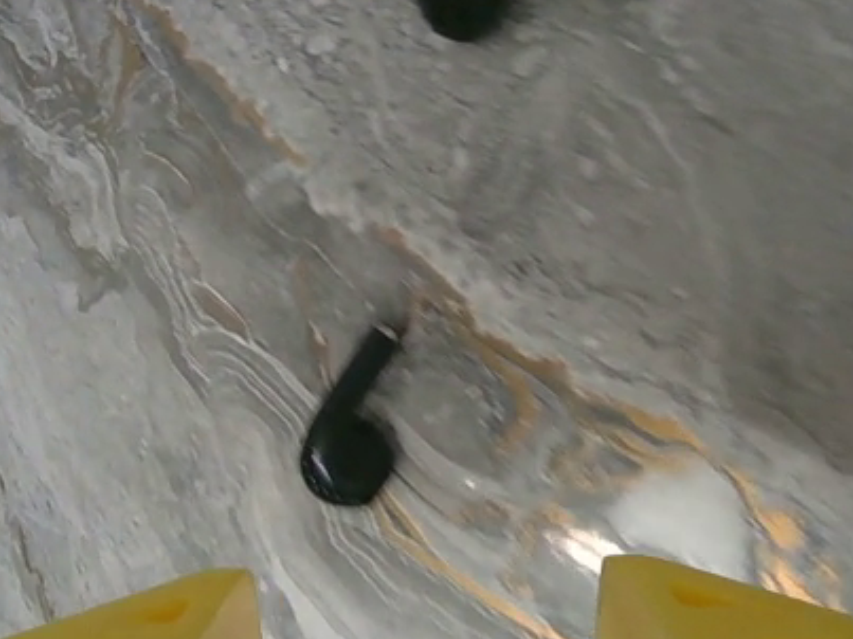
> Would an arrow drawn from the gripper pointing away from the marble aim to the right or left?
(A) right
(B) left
(A)
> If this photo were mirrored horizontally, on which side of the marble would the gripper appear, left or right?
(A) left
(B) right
(A)
